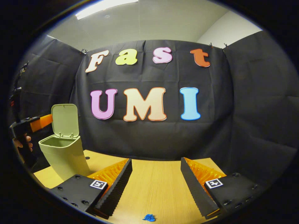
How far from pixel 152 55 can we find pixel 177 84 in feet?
1.536

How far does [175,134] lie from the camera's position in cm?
72.5

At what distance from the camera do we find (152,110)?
2.529 feet

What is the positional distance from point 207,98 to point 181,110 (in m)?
0.259

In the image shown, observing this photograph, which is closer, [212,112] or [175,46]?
[212,112]

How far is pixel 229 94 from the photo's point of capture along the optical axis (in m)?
0.699

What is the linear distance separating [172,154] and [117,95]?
0.707 m

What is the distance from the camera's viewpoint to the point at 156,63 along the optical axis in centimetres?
86.3

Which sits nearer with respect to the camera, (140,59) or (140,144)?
(140,144)

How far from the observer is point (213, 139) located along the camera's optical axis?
2.293ft

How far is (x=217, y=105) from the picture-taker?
69.7 cm

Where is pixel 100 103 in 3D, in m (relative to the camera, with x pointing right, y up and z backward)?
(-0.437, 0.101, -0.855)

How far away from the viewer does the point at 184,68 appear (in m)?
0.802

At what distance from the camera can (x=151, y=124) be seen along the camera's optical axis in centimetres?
76.2

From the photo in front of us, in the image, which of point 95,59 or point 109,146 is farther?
point 95,59

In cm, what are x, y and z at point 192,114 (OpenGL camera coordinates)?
(31.6, -1.6, -71.8)

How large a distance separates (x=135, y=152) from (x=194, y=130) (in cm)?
51.6
